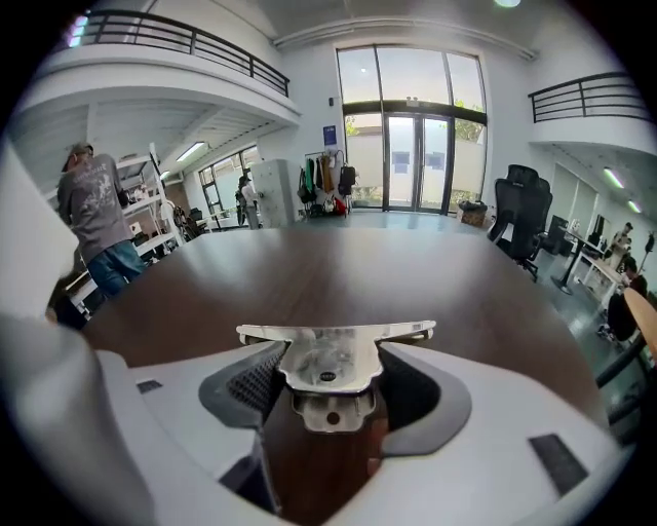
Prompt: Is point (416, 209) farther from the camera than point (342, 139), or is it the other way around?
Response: point (416, 209)

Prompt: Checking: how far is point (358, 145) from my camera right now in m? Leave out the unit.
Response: 3.06

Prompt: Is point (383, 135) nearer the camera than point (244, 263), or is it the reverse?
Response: point (244, 263)

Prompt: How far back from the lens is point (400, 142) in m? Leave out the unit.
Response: 2.79

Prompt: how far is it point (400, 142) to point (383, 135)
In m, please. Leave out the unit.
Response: 0.43

